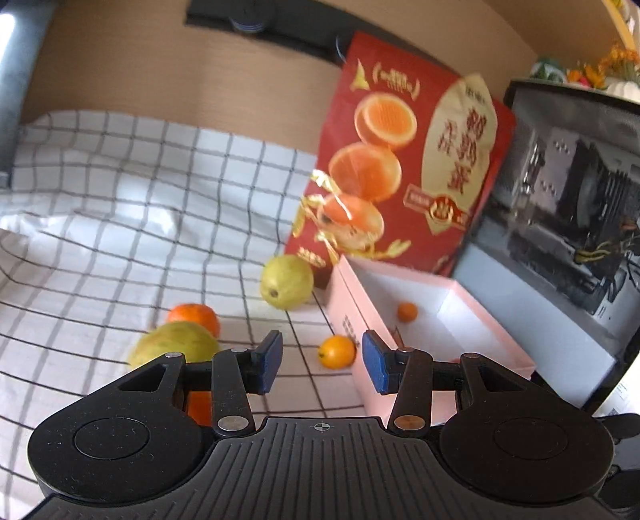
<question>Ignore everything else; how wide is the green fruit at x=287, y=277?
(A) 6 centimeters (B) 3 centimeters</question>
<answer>A</answer>
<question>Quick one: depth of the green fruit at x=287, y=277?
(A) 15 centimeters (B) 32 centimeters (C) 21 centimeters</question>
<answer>B</answer>
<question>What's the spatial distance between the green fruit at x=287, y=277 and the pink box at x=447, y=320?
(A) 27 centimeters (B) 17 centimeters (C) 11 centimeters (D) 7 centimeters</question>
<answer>A</answer>
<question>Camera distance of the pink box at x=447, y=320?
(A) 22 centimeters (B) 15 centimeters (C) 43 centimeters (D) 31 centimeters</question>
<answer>C</answer>
